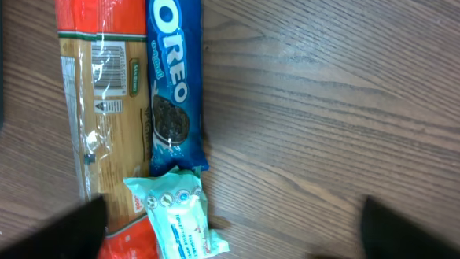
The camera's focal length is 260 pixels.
Are both of these false from the camera's view: 'the orange cracker pack is left of the gripper' and 'the gripper is right of the orange cracker pack'?
=> no
As a diptych made by cutting this image in two, which panel shows the orange cracker pack, right or left?
=> left
